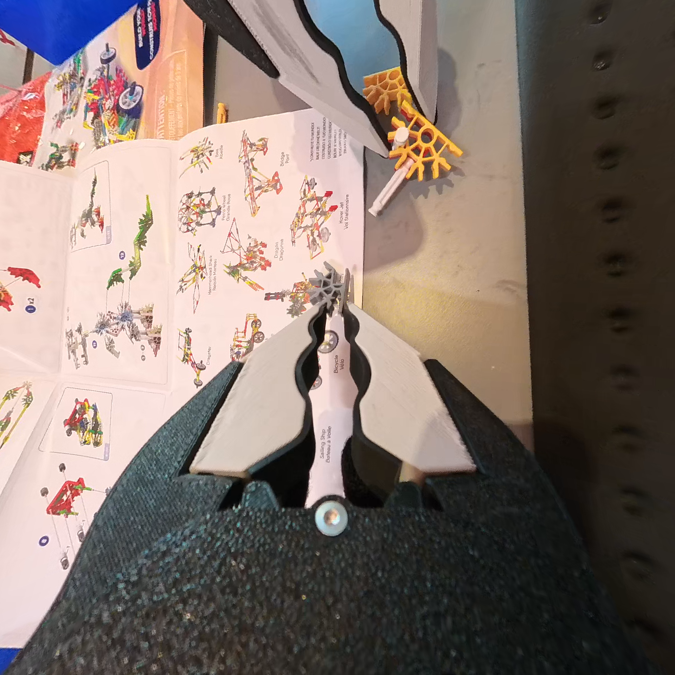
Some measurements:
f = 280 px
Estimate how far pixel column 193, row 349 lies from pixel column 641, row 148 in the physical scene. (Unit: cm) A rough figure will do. Around 25 cm.
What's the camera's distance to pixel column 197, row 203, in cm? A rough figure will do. Around 20 cm.
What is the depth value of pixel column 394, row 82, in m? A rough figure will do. Around 0.16 m.
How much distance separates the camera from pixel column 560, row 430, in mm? Around 117 mm.
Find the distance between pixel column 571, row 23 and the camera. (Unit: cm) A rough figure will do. Around 12 cm.
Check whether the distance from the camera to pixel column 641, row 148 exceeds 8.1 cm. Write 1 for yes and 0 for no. 1
